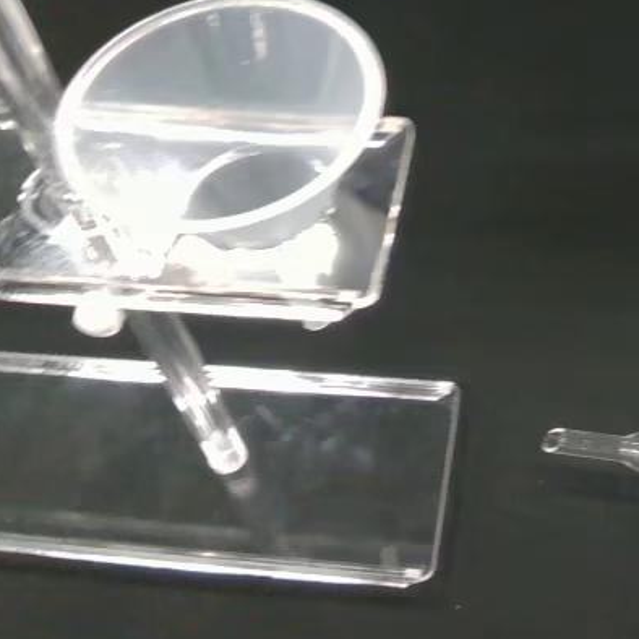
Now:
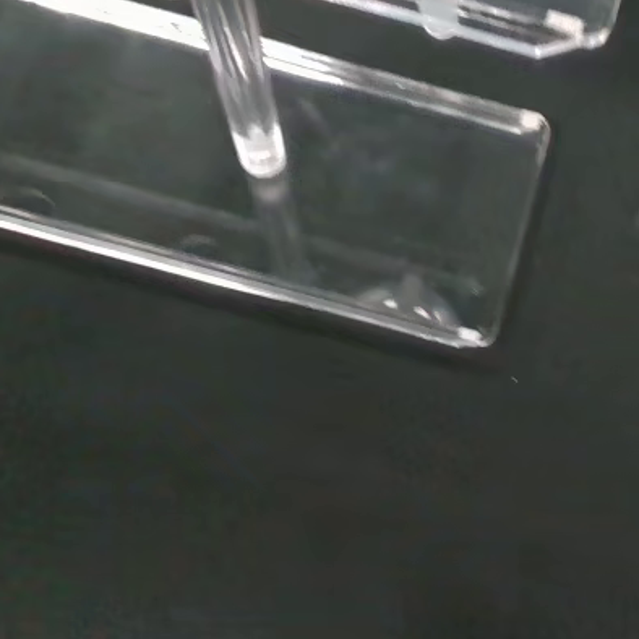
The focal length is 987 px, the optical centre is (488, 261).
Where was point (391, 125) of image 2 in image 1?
[332, 413]
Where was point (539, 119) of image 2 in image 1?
[450, 385]
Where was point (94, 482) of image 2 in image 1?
out of view
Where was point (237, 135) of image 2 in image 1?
[203, 442]
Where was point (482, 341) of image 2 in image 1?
[424, 576]
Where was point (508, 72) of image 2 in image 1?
[423, 353]
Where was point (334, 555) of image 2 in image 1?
out of view
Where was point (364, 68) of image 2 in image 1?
[307, 373]
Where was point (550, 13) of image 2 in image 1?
[346, 293]
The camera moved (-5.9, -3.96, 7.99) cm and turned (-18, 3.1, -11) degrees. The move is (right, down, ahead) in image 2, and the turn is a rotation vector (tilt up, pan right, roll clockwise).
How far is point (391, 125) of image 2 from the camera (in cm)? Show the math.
Same point in image 1: (332, 413)
Lens distortion: small
With the camera's turn undone = (332, 413) rotated by (18, -3.1, 11) degrees = (279, 64)
Parallax in x = 279 - 391 = -112 px
Pixels from centre = 279 - 488 = -209 px
Depth = (focal length * move right - pixels from centre * move ahead) / parallax = (987 * (-5.9) - (-209) * 7.99) / (-112) = (-5823.3 - (-1669.91)) / (-112) = -4153.39 / (-112) = 37.1 cm
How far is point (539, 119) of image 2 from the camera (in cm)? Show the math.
Same point in image 1: (450, 385)
Lens distortion: small
With the camera's turn undone = (450, 385) rotated by (18, -3.1, 11) degrees = (402, 59)
Parallax in x = 402 - 539 = -137 px
Pixels from centre = 402 - 488 = -86 px
Depth = (focal length * move right - pixels from centre * move ahead) / parallax = (987 * (-5.9) - (-86) * 7.99) / (-137) = (-5823.3 - (-687.14)) / (-137) = -5136.16 / (-137) = 37.5 cm
